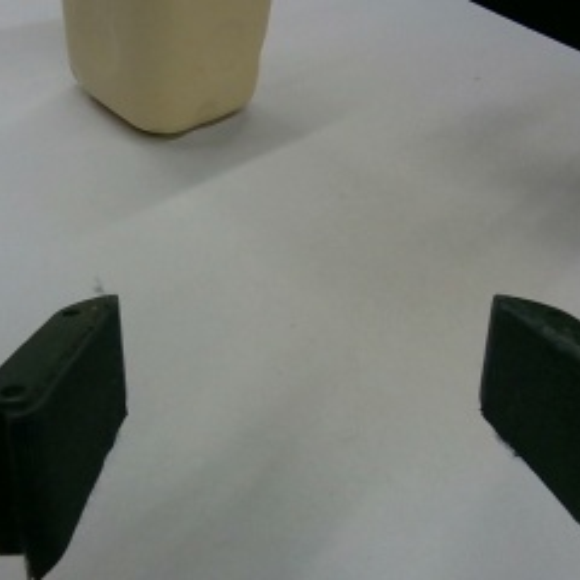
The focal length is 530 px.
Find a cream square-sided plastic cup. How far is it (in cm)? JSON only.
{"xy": [163, 54], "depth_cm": 23.5}
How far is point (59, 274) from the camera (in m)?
0.206
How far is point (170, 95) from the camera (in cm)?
25.1
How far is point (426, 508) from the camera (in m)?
0.168
